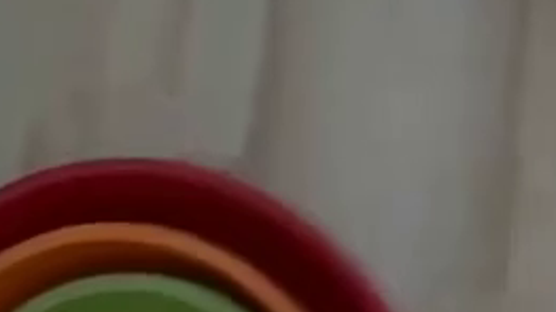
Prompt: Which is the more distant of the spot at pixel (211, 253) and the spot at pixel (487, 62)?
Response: The spot at pixel (487, 62).

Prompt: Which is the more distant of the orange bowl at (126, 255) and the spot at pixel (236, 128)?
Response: The spot at pixel (236, 128).

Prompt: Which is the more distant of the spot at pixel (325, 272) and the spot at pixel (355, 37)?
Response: The spot at pixel (355, 37).

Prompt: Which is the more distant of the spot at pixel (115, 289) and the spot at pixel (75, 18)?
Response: The spot at pixel (75, 18).

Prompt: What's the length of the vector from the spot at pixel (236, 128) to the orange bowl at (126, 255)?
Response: 0.127 m.

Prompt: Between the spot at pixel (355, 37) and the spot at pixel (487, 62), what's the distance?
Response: 0.070 m.

